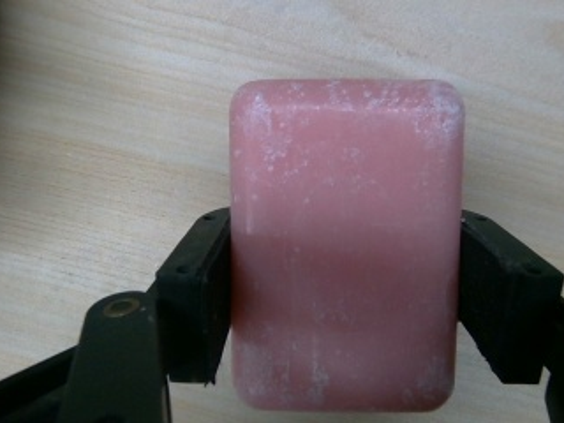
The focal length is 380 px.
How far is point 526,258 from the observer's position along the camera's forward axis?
0.069 meters

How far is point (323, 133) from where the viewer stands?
0.241 feet

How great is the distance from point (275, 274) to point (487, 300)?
0.043 m

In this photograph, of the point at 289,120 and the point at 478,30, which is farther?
the point at 478,30

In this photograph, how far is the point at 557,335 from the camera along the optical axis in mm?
66

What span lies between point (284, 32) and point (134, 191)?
74 millimetres

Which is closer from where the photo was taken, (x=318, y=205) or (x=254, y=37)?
(x=318, y=205)

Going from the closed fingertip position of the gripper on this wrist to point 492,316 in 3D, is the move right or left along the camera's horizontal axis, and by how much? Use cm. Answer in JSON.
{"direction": "right", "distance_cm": 2.5}

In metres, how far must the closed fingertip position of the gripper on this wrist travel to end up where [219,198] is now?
0.044

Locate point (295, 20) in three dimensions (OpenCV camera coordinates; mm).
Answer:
(4, -62, 124)

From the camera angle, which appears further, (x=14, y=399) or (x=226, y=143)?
(x=226, y=143)

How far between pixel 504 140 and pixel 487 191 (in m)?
0.017

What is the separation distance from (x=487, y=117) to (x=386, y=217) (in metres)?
0.068

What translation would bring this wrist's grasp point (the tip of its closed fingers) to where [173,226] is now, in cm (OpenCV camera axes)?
(-5.4, -0.3, 2.3)

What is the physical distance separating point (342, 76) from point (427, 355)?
88 mm

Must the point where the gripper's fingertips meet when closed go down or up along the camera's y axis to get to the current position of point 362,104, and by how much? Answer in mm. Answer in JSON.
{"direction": "up", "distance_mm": 29}

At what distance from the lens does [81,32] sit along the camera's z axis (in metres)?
0.136

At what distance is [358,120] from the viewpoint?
73 mm

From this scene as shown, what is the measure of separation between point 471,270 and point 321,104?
1.86 inches

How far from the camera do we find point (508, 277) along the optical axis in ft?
0.220

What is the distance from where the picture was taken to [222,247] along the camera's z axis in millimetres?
81

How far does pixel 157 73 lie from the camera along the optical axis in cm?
13.2

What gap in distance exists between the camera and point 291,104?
74 millimetres

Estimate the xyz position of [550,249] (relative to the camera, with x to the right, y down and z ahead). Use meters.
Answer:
(0.085, 0.012, 0.115)

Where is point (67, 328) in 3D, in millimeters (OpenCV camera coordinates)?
(-77, 43, 143)
